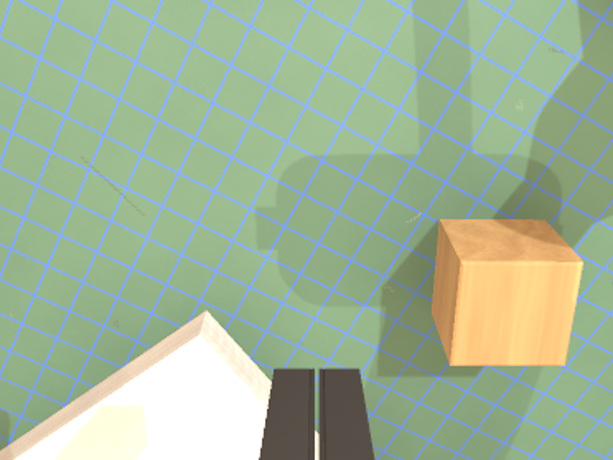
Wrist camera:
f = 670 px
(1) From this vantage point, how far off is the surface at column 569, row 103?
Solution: 24.2 centimeters
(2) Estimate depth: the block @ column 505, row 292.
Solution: 22.5 centimeters
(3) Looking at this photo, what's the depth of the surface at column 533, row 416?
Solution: 29.3 centimeters
